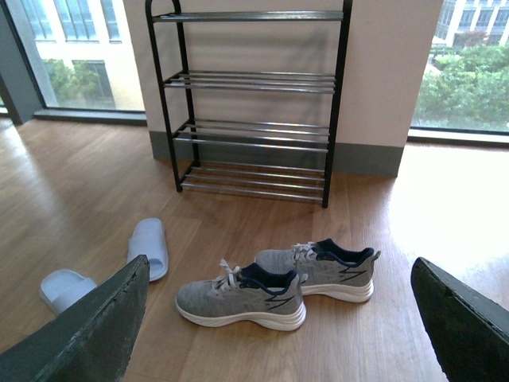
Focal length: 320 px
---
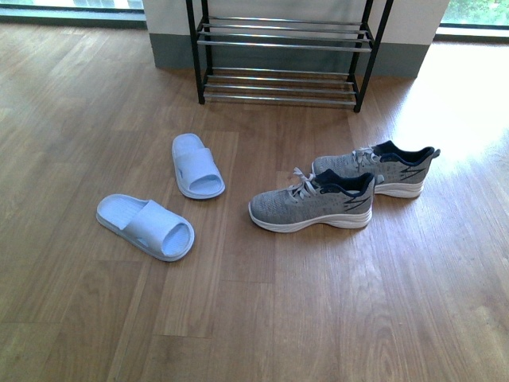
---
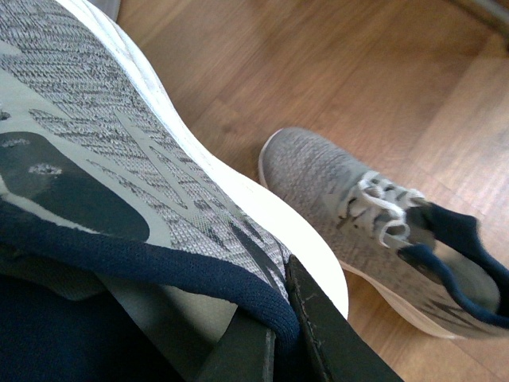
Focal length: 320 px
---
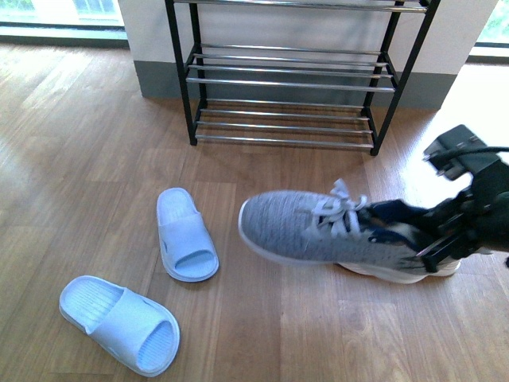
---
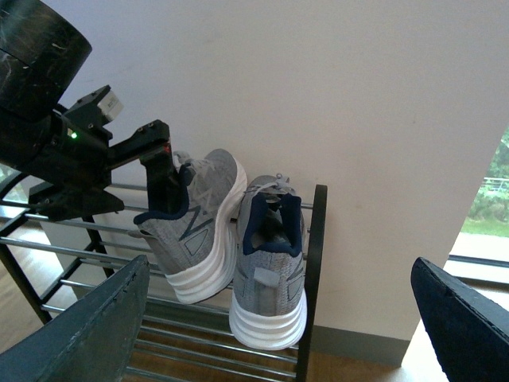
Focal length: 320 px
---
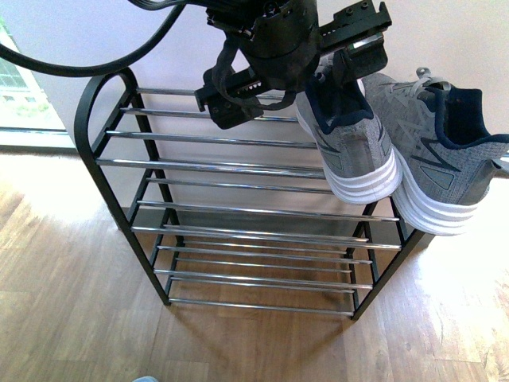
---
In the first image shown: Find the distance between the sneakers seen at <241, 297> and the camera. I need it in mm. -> 635 mm
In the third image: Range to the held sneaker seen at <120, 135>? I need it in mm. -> 107 mm
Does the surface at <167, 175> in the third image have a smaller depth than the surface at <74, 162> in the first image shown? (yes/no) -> yes
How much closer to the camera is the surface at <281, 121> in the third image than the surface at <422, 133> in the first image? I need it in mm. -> 1086 mm
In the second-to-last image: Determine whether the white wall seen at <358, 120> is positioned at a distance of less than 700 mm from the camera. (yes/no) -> yes
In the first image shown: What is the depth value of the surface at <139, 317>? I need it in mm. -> 93 mm
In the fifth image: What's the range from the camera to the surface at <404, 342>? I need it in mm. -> 767 mm
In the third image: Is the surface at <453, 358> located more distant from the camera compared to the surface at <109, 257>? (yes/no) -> yes
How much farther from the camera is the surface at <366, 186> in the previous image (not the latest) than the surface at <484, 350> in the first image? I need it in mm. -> 467 mm
